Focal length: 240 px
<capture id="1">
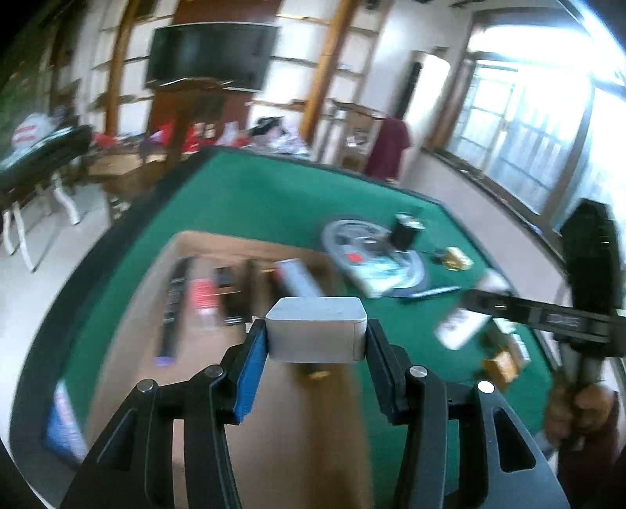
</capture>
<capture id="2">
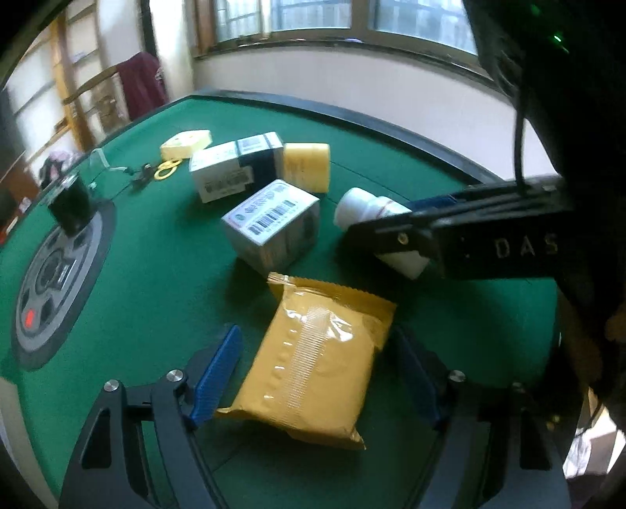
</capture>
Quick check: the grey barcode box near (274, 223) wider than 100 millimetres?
No.
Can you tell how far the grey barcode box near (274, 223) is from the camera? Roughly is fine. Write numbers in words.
One hundred twenty-one millimetres.
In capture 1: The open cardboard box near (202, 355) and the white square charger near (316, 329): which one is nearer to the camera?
The white square charger.
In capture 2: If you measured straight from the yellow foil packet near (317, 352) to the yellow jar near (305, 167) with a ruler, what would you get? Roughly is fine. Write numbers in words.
One hundred thirty millimetres.
